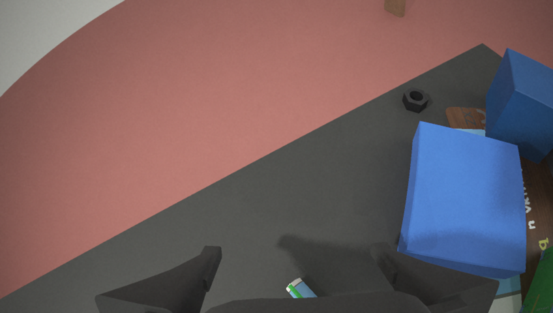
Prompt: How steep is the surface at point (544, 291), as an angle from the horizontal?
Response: Roughly 90°

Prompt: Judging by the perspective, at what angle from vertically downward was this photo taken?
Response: Roughly 35°

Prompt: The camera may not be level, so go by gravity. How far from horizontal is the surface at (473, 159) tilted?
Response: Roughly 0°

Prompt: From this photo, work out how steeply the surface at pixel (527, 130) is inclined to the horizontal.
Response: Roughly 90°

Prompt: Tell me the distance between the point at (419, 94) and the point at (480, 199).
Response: Roughly 10.8 centimeters

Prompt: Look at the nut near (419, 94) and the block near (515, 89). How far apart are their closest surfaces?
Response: Roughly 5.8 centimeters

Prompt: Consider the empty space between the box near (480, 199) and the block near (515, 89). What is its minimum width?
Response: Roughly 1.5 centimeters

